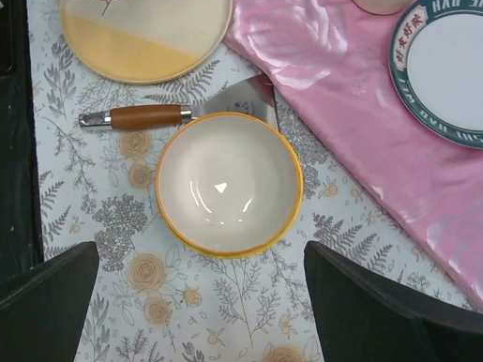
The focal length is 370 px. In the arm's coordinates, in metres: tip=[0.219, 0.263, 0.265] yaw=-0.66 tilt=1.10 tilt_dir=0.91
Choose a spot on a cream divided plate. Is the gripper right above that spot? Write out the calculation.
Cream divided plate: pixel (147, 30)
Where the gripper would land: (202, 274)
Offset right in the image ≈ -0.066 m
Offset up in the image ≈ 0.284 m
Image right, in the arm's axes = (cos(yaw), sin(yaw)) = (cos(-0.66), sin(-0.66)) = (0.790, -0.613)
Image up, in the arm's axes = (-sin(yaw), cos(yaw)) = (0.613, 0.790)
Move = offset right * image right + offset up * image up = -0.066 * (0.790, -0.613) + 0.284 * (0.613, 0.790) = (0.122, 0.265) m
New position = tip + move = (0.219, 0.263) + (0.122, 0.265) = (0.341, 0.528) m
Length of the move = sqrt(0.122^2 + 0.265^2) = 0.292 m
Lined up (within 0.02 m)? 0.292 >= 0.02, so no
